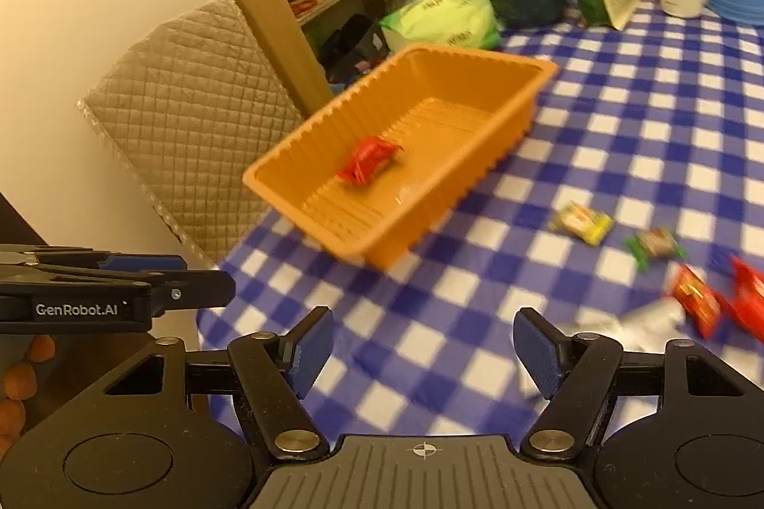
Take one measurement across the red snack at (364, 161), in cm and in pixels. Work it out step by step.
True size ≈ 5.8 cm
Opposite edges: (346, 180), (386, 140)
Apparent size = √((386 - 346)² + (180 - 140)²) = 57 px
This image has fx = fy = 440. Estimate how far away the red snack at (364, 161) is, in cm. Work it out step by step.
Depth = focal length × true size / apparent size = 440 × 5.8 / 57 = 44.8 cm
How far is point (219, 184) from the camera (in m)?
0.938
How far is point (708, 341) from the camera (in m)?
0.233
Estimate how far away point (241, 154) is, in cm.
96.3
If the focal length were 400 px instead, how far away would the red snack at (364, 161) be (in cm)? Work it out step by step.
Depth = focal length × true size / apparent size = 400 × 5.8 / 57 = 40.7 cm
